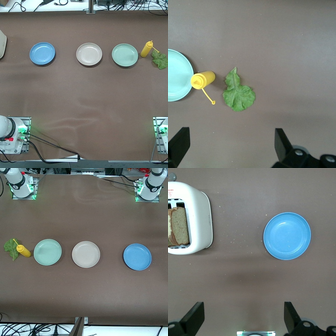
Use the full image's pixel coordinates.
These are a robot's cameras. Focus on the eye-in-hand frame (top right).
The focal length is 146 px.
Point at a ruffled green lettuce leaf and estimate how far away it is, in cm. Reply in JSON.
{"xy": [238, 93], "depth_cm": 55.8}
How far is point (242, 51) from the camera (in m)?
0.55
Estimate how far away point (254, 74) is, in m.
0.56
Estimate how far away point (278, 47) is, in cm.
54.5
